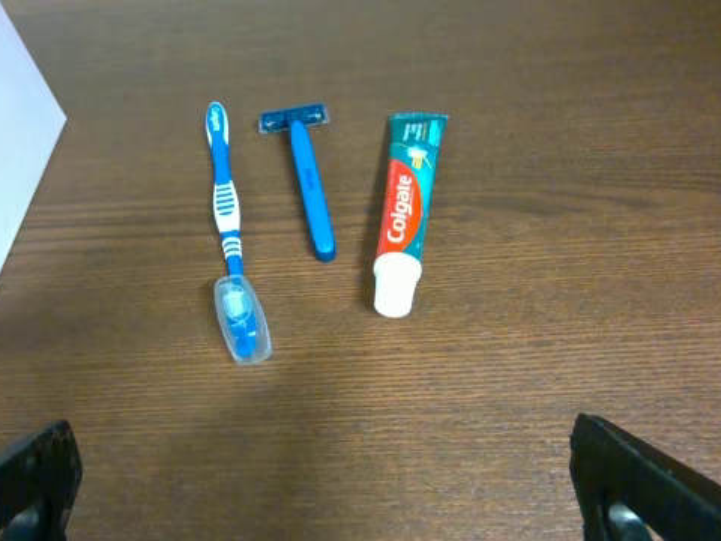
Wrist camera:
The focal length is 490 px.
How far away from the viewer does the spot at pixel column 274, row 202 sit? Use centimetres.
27.0 cm

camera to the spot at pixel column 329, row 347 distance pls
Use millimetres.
219 mm

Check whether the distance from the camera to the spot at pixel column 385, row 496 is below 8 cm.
No

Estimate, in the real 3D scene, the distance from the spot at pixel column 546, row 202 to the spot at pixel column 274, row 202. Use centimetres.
14.7 cm

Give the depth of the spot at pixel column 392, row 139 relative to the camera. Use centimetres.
28.5 cm

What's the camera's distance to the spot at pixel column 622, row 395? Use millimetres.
210 mm

